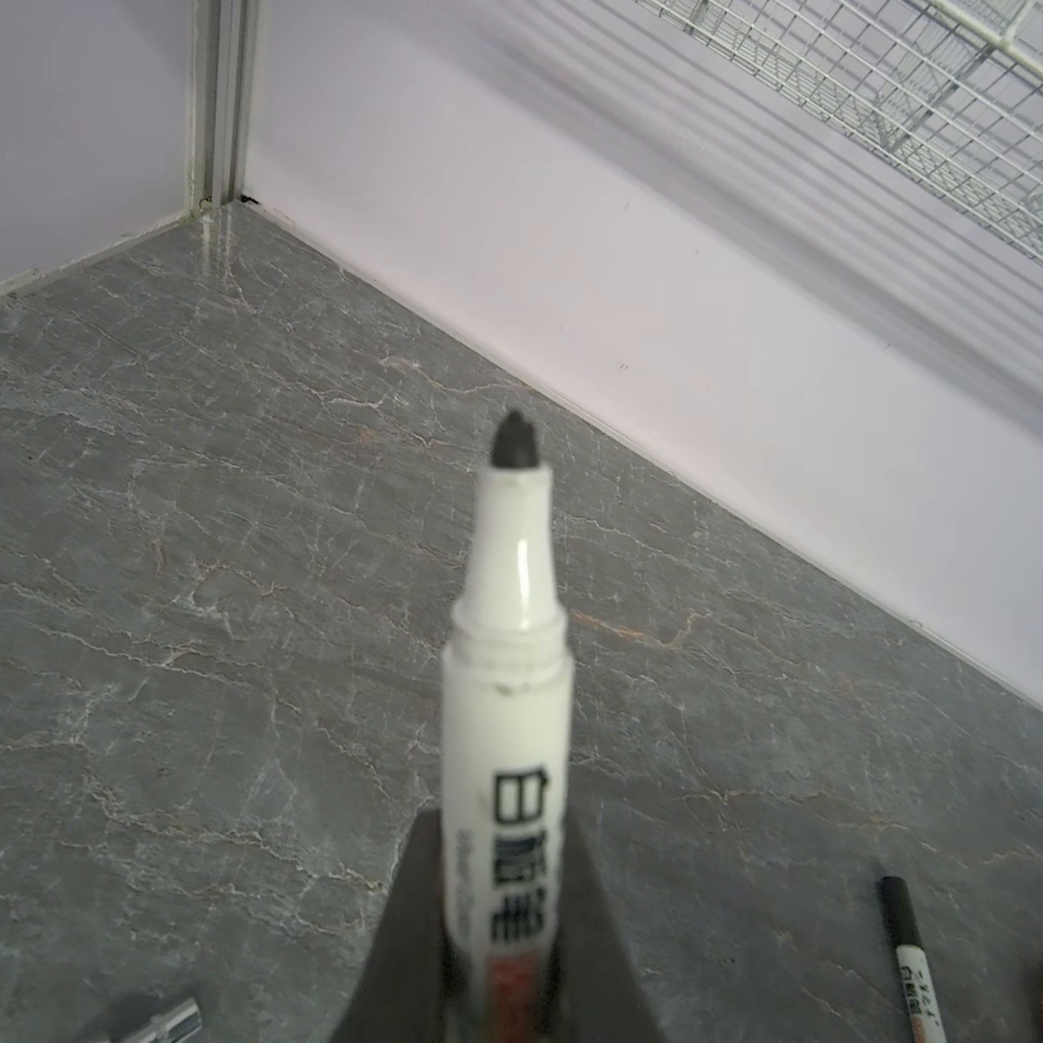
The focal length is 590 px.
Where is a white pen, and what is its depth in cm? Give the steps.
Pixel: (496, 606)
Opposite edges: (442, 726), (569, 728)
Span in the image = √((569 − 442)² + (728 − 726)²) = 127 px
True span ≈ 1.3 cm
Depth = focal length × true span / span in the image = 590 × 1.3 / 127 = 6.0 cm
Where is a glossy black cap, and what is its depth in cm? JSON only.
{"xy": [896, 896], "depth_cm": 34.8}
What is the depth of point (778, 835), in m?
0.352
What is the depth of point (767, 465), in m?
0.527
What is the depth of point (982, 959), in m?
0.357
